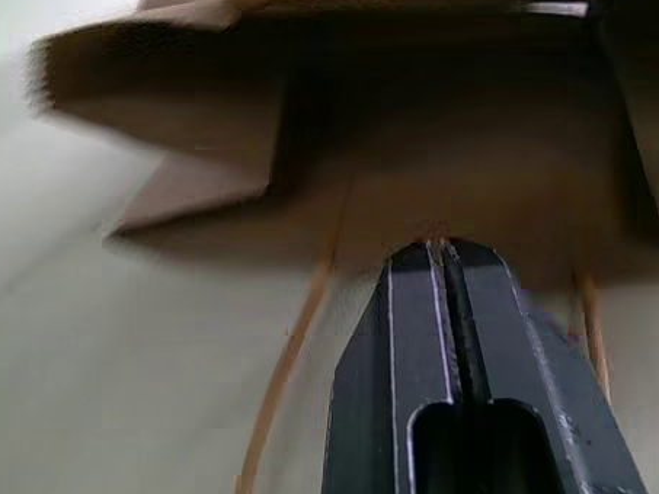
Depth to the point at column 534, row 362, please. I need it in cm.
6.2

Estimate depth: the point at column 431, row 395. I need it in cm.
6.1

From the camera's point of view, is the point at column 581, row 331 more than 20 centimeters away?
no

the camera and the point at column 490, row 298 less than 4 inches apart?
yes

